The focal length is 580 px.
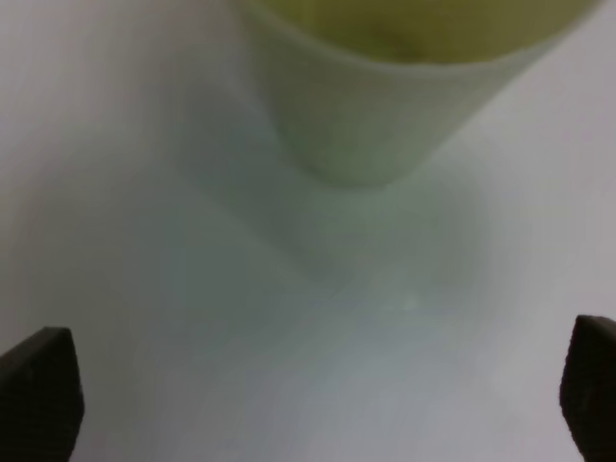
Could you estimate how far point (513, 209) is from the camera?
0.17 metres

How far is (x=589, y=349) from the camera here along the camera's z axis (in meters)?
0.11

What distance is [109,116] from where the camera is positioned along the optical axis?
17.7cm

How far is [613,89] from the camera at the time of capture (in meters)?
0.18

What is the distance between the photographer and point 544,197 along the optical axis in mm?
172

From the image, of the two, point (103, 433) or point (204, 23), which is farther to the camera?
point (204, 23)

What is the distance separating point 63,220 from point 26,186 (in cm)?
1.5

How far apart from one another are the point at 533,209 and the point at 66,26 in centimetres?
15.3

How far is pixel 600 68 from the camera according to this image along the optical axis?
182 millimetres

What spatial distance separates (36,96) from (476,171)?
0.439ft

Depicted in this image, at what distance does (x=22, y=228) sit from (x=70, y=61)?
0.05m

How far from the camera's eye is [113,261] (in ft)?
0.55

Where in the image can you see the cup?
(385, 107)

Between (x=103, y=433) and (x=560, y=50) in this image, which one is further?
(x=560, y=50)

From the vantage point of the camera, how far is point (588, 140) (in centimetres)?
17.6

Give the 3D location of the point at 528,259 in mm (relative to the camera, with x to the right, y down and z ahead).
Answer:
(64, 7, 168)

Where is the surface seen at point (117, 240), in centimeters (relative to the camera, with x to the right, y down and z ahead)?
(-5.4, 0.2, 16.8)
